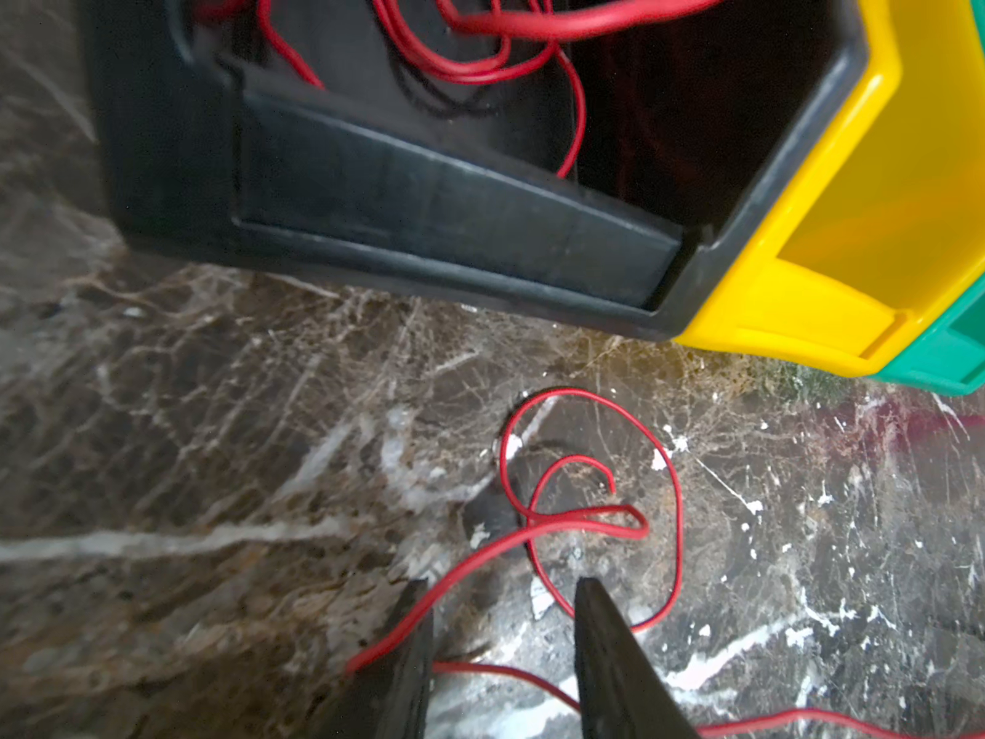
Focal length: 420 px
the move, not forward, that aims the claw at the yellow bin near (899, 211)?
right 6 in, then up 3 in
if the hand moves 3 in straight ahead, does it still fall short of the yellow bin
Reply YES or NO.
YES
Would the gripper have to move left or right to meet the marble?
left
